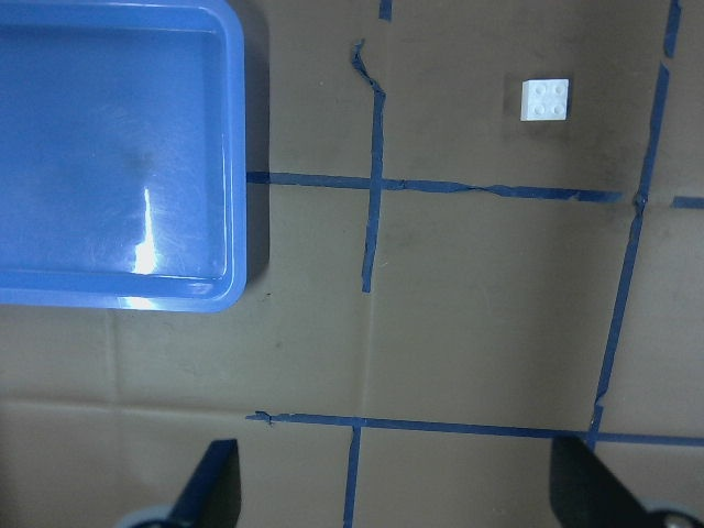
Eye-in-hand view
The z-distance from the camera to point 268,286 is 48.3 cm.
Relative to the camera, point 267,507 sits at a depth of 54.9 cm.
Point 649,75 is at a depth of 42.9 cm.
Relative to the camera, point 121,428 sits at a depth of 52.8 cm.
